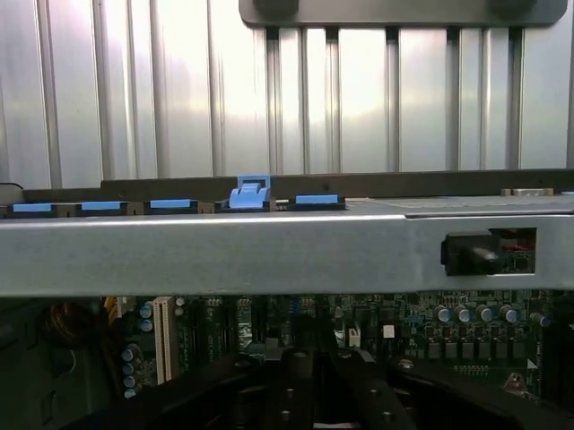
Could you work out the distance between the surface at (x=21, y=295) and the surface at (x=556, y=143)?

0.291m.

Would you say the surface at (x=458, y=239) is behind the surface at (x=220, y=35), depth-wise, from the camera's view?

No.

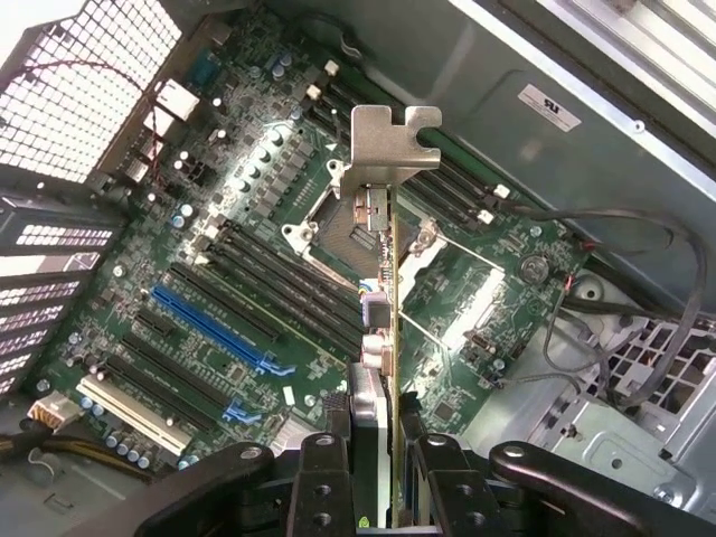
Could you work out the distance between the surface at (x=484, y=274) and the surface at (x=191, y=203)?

0.216m.

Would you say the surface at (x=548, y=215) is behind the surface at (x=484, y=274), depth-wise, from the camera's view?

No.

